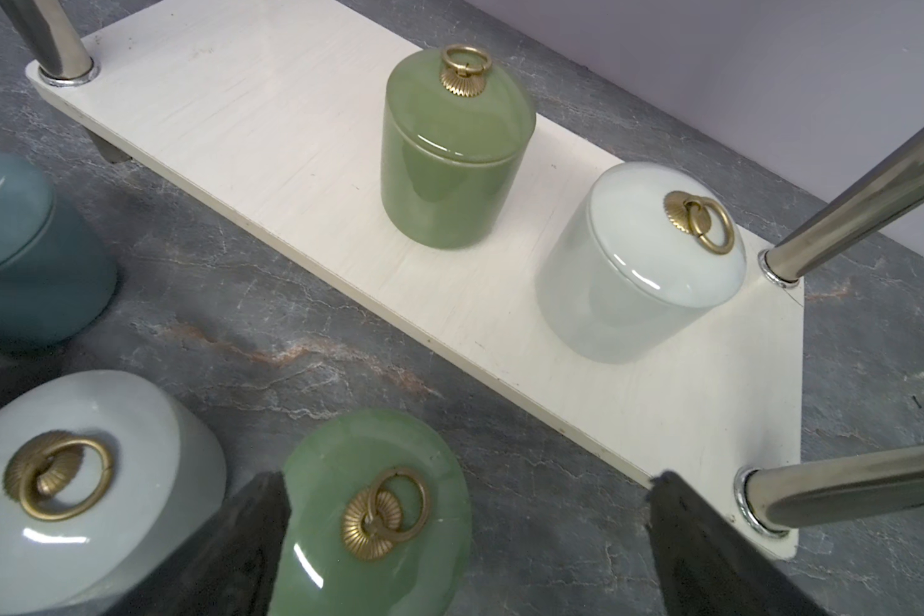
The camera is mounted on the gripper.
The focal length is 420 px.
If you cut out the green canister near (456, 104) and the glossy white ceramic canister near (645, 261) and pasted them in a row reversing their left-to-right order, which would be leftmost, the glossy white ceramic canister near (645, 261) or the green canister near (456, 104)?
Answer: the glossy white ceramic canister
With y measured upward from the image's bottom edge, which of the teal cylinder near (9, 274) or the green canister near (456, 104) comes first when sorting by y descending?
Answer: the green canister
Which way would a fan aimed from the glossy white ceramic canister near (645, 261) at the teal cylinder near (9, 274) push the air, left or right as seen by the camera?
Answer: left
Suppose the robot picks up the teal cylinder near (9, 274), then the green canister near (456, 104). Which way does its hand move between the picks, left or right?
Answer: right
